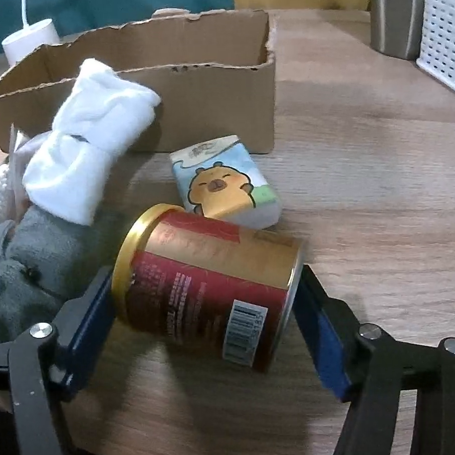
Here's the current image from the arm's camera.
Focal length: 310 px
Input: If the cartoon animal and the yellow lid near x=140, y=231 were swept leftward together in the camera's view, which of the cartoon animal or the yellow lid would be at the back, liable to be bumped from behind? Return JSON.
Output: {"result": "the cartoon animal"}
Input: Would the yellow lid take up more of the picture if it were relocated to the cartoon animal's position? Return JSON.
Output: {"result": "no"}
Input: To line the cartoon animal up horizontally with the yellow lid in the image, which way should it slide, right or left? Return JSON.
Output: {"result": "left"}
